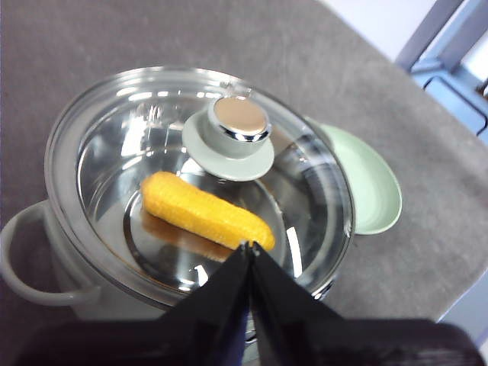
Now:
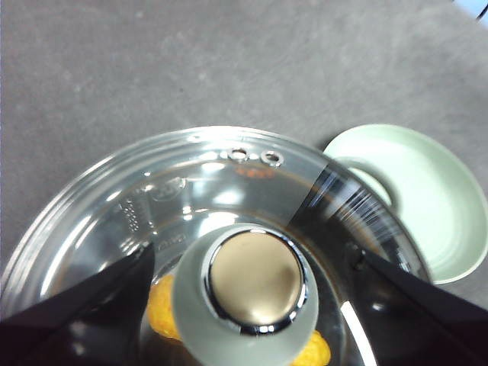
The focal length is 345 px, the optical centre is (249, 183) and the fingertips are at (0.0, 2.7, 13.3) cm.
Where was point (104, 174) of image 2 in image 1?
[132, 81]
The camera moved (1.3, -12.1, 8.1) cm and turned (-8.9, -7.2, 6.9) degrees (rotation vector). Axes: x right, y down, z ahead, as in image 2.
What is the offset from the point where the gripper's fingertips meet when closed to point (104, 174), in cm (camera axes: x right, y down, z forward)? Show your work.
Same point in image 1: (132, 81)
Lens distortion: small
Without the rotation = (132, 81) rotated by (8.9, 7.2, -6.9) degrees = (159, 37)
Parallax in y = 37 - 174 = -137 px
Pixels from centre = 37 - 183 = -146 px
Depth = (focal length · move down - pixels from centre · move ahead) / parallax = (345 · (-12.1) - (-146) · 8.1) / (-137) = (-4174.5 - (-1182.6)) / (-137) = -2991.9 / (-137) = 21.8 cm
Right of the camera = (x - centre x) · depth / focal length = (104 - 249) · 21.8 / 345 = -9.2 cm
Down from the camera = (y - centre y) · depth / focal length = (174 - 183) · 21.8 / 345 = -0.6 cm
Offset = (right, down, depth) - fingertips = (-9.2, -0.6, 21.8) - (0.0, 2.7, 13.3) = (-9.2, -3.3, 8.5) cm
Is that point where the fingertips would close? no
